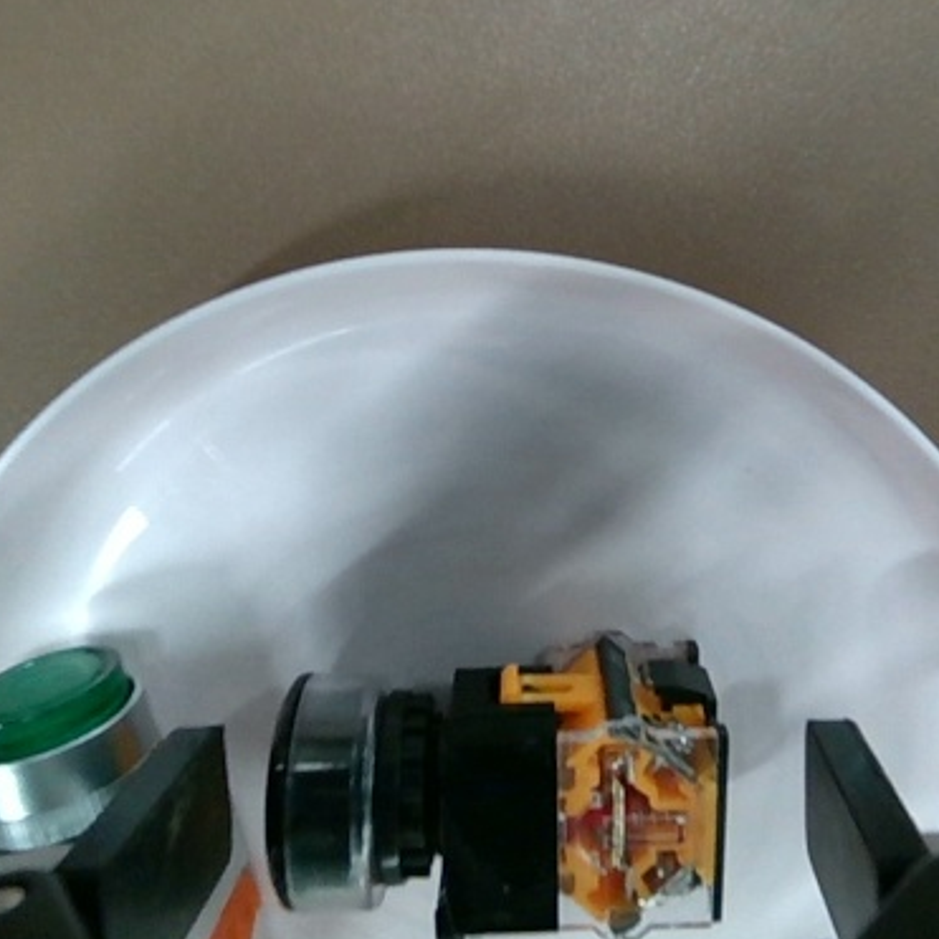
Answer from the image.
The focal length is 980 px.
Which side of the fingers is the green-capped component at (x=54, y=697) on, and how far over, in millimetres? Approximately 70 millimetres left.
